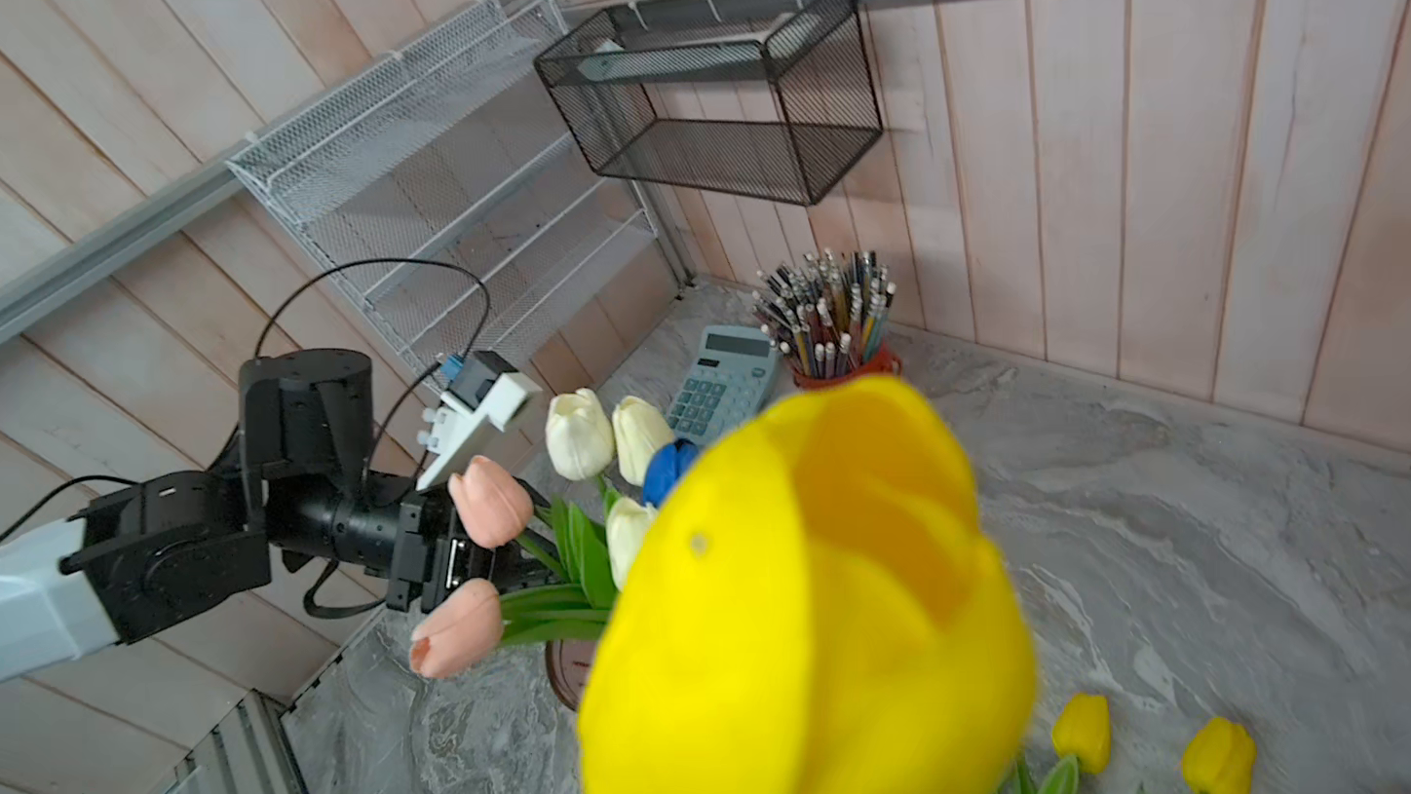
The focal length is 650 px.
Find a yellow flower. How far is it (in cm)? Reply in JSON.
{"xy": [1218, 759], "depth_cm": 38.9}
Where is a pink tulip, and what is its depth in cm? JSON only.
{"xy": [458, 633], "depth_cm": 32.3}
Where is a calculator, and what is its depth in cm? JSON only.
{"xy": [737, 358], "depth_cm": 81.5}
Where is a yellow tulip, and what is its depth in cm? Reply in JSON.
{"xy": [1082, 731], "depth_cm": 42.4}
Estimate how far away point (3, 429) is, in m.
0.569
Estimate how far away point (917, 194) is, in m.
0.665
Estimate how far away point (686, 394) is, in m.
0.814
